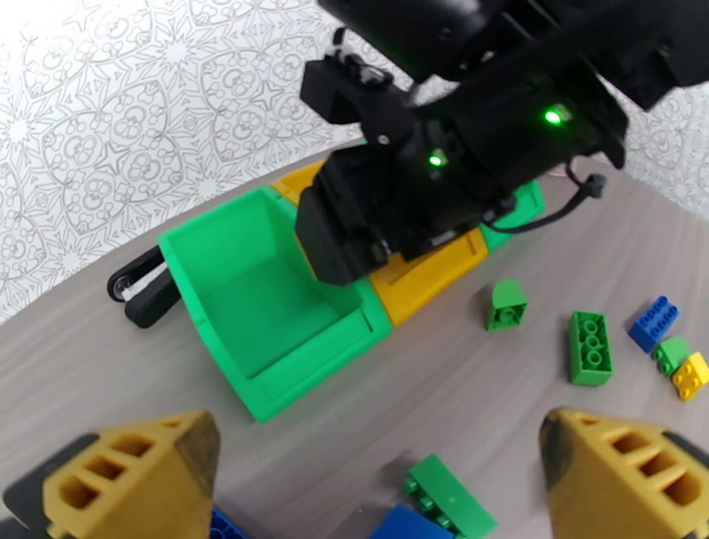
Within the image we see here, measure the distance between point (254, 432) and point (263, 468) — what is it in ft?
0.100

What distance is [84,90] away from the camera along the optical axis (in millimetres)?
304

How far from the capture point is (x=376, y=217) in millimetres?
190

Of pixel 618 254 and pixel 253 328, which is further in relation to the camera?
pixel 618 254

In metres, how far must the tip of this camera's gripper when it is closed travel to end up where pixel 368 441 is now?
0.164

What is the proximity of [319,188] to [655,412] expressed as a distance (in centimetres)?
32.1

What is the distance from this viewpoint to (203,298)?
13.34 inches

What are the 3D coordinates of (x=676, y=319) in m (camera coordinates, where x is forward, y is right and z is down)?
(0.285, 0.329, 0.067)

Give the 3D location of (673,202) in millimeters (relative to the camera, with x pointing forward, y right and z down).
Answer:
(456, 516, -94)

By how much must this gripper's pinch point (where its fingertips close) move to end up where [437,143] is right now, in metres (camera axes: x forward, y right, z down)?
(0.068, 0.027, -0.100)

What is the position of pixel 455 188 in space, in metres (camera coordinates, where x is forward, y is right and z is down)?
(0.164, 0.038, -0.032)

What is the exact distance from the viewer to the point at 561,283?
340mm

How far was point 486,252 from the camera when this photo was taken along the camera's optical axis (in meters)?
0.341

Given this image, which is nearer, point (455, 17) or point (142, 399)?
point (455, 17)

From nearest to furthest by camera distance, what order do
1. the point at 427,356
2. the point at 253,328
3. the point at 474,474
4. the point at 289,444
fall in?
the point at 474,474 → the point at 289,444 → the point at 427,356 → the point at 253,328

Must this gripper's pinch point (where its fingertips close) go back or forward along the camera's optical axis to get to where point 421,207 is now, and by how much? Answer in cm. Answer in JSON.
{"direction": "forward", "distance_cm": 9.4}

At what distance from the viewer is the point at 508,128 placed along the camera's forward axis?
0.130 meters

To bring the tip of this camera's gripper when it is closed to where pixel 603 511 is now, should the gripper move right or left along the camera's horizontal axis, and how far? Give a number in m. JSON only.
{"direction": "right", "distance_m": 0.048}

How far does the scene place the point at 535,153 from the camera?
5.23 inches

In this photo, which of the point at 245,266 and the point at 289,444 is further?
the point at 245,266

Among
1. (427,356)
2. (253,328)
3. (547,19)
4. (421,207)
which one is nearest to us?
(547,19)

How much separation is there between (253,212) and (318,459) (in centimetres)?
23.2

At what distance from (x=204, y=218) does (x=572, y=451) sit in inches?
12.78

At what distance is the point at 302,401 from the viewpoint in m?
0.260

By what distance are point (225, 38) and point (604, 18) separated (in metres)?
0.475

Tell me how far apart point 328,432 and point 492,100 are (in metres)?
0.230

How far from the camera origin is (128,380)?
0.263 m
